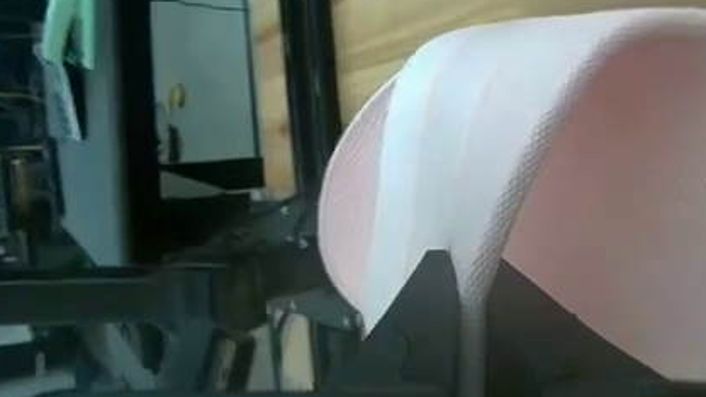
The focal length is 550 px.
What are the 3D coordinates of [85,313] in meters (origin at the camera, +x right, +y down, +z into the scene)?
(-0.220, 0.095, 0.486)

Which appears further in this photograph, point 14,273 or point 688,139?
point 14,273

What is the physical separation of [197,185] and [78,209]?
0.684 feet

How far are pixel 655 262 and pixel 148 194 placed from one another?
28.96 inches

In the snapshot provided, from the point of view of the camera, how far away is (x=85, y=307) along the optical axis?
48.5 cm

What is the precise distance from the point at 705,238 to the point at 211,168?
1235 mm

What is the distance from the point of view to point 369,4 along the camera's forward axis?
1.651 feet

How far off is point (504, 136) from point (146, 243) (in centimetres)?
76.5

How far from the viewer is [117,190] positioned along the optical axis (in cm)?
76.9

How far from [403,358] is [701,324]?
0.407 feet

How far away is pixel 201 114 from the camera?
330.1 cm

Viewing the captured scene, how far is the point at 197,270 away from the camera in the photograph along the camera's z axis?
48.1 centimetres

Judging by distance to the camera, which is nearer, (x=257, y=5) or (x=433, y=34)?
(x=433, y=34)

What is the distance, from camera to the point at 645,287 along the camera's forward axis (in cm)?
15.0

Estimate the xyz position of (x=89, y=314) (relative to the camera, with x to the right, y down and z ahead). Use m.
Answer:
(-0.217, 0.096, 0.487)

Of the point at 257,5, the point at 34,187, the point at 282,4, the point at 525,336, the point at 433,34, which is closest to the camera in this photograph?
the point at 525,336

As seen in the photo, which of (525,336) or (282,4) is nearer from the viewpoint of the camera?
(525,336)

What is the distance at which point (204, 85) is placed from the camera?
3.204 meters

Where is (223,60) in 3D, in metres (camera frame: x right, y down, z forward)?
(-0.675, -0.730, 2.968)

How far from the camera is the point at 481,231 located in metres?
0.088

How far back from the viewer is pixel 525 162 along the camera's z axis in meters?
0.083

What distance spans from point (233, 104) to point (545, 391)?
296.6cm

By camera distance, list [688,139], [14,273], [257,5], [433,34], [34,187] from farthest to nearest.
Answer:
[34,187] > [257,5] > [14,273] > [433,34] > [688,139]
